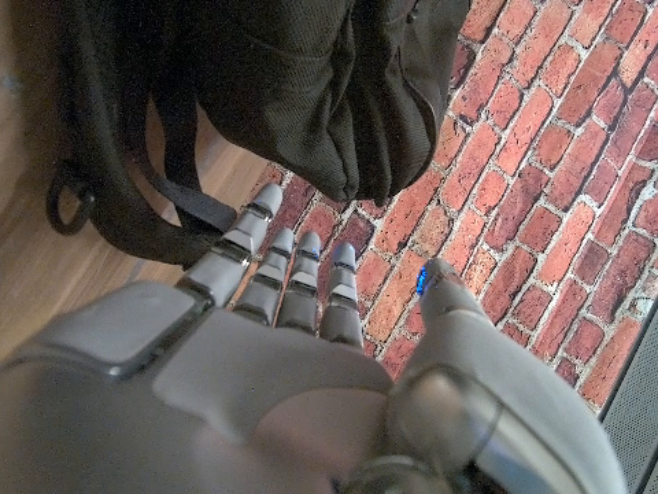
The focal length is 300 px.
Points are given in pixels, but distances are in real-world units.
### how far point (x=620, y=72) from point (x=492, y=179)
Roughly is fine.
The 3D distance between point (x=620, y=72) and point (x=492, y=179) comes to 359 mm.

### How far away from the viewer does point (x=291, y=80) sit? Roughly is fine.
Point (x=291, y=80) has a depth from the camera of 127 mm.

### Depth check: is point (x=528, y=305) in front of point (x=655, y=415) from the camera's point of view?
yes

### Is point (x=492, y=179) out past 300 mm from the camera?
yes

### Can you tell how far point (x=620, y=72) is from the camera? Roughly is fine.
From the lens, point (x=620, y=72) is about 677 mm away.

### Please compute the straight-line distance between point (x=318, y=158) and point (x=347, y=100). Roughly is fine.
Straight-line distance, point (x=318, y=158) to point (x=347, y=100): 35 mm.

